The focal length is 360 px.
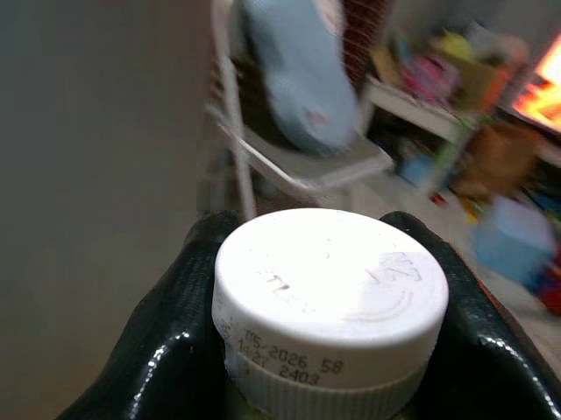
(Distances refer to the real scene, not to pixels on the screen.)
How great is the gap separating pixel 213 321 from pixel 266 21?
86.7 cm

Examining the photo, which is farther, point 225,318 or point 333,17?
point 333,17

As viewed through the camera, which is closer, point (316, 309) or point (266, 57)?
point (316, 309)

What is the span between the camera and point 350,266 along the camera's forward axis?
0.062m

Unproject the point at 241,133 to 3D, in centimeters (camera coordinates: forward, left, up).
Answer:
(87.9, 9.6, 18.2)

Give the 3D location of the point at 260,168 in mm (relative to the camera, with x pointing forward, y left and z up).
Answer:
(860, 47, 92)

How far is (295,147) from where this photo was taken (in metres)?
0.912

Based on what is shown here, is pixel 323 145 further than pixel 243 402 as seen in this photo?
Yes

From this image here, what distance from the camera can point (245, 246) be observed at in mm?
65

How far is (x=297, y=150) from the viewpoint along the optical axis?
90.7 cm

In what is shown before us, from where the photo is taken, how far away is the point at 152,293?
0.064 metres

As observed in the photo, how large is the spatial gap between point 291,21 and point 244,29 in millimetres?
112

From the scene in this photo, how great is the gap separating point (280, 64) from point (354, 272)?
0.851m

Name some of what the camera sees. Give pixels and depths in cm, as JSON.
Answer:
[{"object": "white screw cap", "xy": [329, 293], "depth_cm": 5.7}]

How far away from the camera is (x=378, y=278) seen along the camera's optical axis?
0.199 feet

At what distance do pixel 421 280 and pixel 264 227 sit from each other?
0.100 ft

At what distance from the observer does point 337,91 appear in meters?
0.933

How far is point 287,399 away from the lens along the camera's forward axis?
0.186ft
